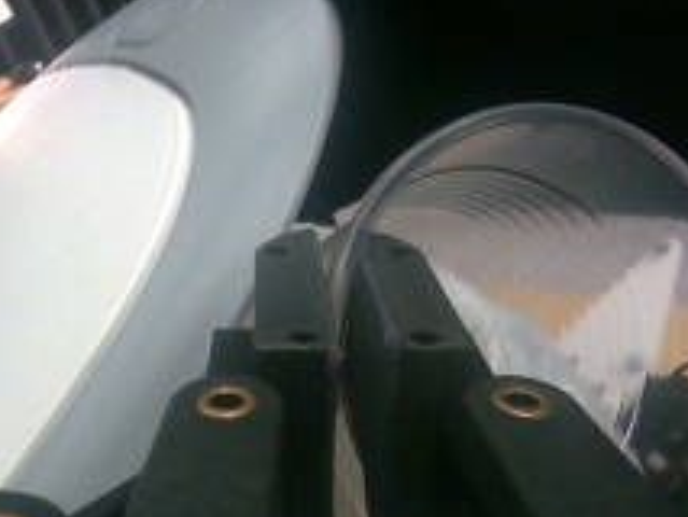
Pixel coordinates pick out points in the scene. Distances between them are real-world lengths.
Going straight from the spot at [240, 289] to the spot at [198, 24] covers eight centimetres.
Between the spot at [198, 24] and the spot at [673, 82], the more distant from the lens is the spot at [673, 82].
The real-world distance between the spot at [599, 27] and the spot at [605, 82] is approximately ten centimetres.
